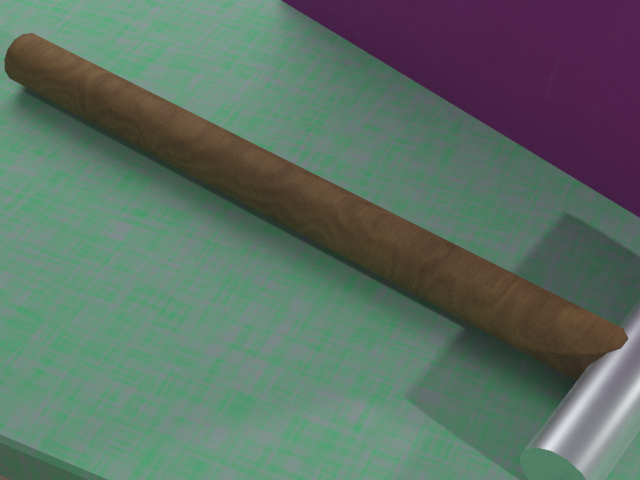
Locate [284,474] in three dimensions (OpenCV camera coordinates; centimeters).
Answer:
(-1.2, 8.2, 40.0)

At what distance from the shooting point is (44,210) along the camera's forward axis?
498 millimetres

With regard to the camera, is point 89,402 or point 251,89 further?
point 251,89

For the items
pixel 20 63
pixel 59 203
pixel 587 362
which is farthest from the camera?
pixel 20 63

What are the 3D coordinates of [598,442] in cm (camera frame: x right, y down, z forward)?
(9.1, 6.6, 37.6)

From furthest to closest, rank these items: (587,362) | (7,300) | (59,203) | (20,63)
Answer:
(20,63) → (59,203) → (7,300) → (587,362)

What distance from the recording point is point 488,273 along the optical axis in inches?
16.88

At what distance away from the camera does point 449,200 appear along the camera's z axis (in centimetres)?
49.3

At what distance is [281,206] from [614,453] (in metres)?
0.166

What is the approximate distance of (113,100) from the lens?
0.511 metres

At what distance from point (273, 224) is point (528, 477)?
15.8cm

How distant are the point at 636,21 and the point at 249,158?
16.3cm

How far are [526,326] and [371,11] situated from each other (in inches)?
7.86

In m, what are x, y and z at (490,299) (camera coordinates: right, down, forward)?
(0.063, 0.022, 0.423)

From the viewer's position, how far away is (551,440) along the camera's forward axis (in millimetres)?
376

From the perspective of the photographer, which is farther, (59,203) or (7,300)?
(59,203)

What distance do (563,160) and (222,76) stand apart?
17.0 cm

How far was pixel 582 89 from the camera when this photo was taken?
469 millimetres

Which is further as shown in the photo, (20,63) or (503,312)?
(20,63)

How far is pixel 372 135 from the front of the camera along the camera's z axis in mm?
525

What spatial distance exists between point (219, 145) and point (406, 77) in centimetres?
11.5

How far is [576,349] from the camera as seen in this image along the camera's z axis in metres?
0.407

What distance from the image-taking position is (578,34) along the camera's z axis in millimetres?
455
